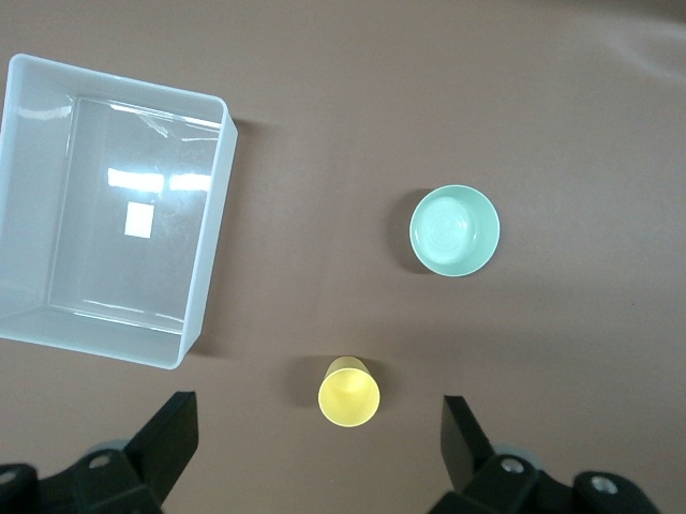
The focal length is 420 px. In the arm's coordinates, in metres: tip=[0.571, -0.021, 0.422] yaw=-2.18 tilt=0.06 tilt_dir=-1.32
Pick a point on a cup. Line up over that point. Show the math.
Cup: at (348, 391)
Going straight down, the gripper lands at: (328, 292)
Error right in the picture ≈ 0.026 m
Error up in the picture ≈ -0.140 m
Picture right, in the arm's axes = (cos(yaw), sin(yaw)) = (cos(-2.18), sin(-2.18)) = (-0.572, -0.820)
Picture up, in the arm's axes = (-sin(yaw), cos(yaw)) = (0.820, -0.572)
Move = error right · picture right + error up · picture up = 0.026 · (-0.572, -0.820) + (-0.140) · (0.820, -0.572) = (-0.130, 0.059) m
New position = tip + move = (0.571, -0.021) + (-0.130, 0.059) = (0.441, 0.038) m
Distance to move = √((-0.130)² + 0.059²) = 0.143 m
Lined up to begin with (within 0.02 m)? 0.143 ≥ 0.02, so no
